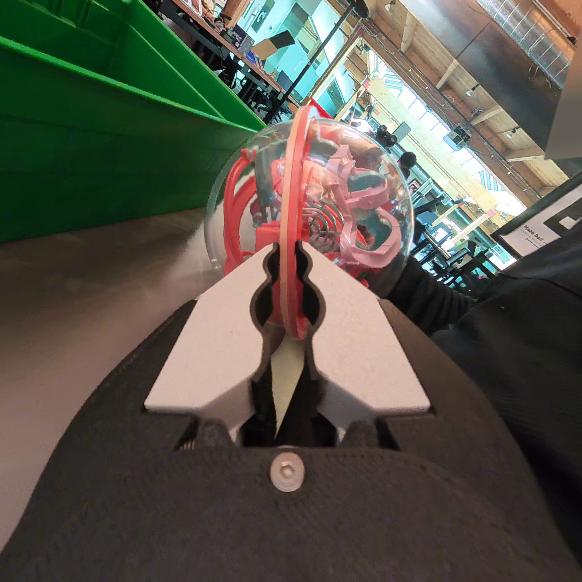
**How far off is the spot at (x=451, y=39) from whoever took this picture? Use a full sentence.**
The distance from the camera to the spot at (x=451, y=39) comes out to 3.263 m.

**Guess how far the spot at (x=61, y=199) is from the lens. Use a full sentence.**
The camera sees the spot at (x=61, y=199) at a depth of 0.141 m.

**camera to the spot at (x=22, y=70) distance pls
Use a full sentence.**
Along the camera's viewing axis, the spot at (x=22, y=70) is 0.081 m out.

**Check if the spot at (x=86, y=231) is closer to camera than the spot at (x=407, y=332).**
no

